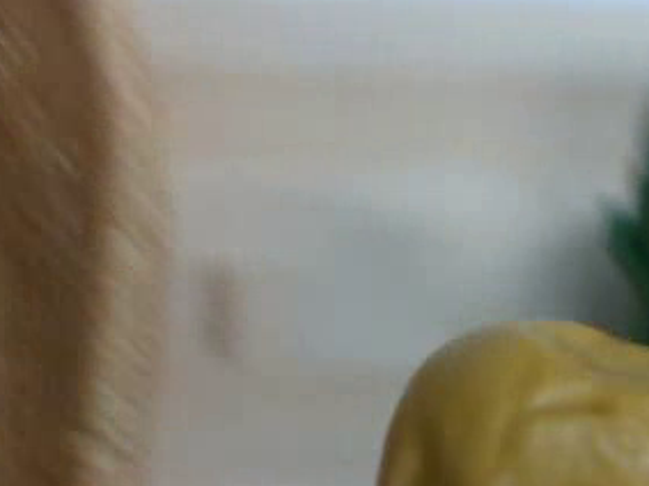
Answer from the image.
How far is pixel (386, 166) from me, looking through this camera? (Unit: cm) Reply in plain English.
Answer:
About 32.7 cm.
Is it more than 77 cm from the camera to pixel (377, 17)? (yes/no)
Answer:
No
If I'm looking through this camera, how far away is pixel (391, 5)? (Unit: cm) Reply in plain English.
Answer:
Roughly 35.2 cm.
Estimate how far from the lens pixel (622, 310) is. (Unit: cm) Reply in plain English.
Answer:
Somewhere near 31.0 cm.
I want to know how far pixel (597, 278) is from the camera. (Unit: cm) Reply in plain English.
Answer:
Estimated at 30.9 cm.
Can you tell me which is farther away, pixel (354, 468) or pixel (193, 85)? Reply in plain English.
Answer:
Farther: pixel (193, 85)
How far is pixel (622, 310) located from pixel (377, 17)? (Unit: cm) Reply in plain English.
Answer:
My estimate is 9.8 cm.
